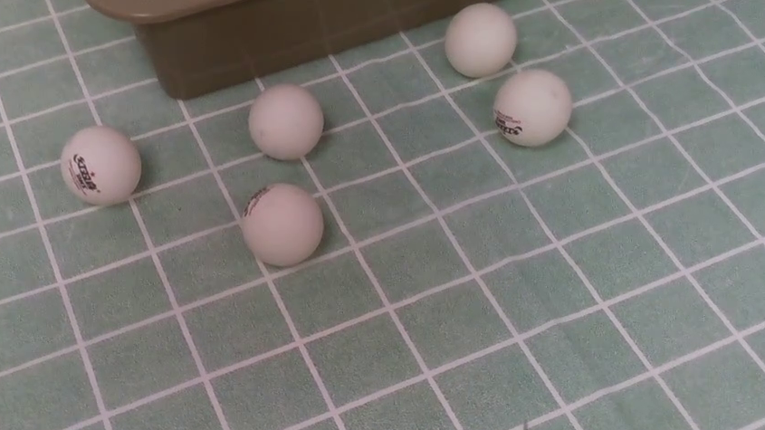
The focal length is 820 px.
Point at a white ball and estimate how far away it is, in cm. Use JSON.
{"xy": [287, 121], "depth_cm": 42.2}
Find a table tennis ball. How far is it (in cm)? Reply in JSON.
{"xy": [101, 157], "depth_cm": 40.4}
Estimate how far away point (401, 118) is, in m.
0.465
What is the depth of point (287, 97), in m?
0.424
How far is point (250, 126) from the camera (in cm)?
43.3
